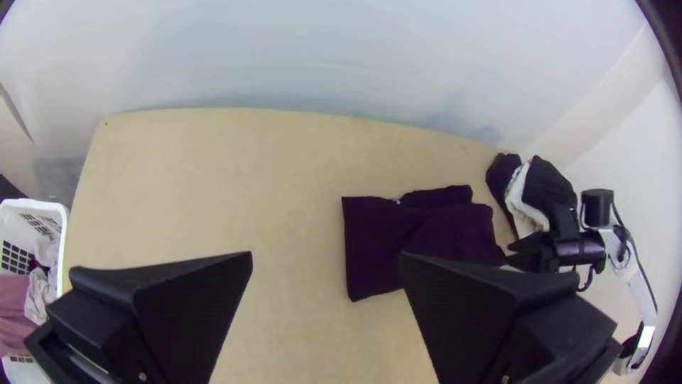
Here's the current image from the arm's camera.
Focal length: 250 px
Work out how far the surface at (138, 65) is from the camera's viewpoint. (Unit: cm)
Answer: 31.0
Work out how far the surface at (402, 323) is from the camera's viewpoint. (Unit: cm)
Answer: 35.9
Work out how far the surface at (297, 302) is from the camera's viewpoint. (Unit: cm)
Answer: 33.7
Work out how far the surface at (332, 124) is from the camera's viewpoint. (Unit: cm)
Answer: 49.6
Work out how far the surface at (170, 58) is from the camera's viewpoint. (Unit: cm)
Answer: 32.6
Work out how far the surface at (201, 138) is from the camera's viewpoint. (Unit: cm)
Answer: 40.6
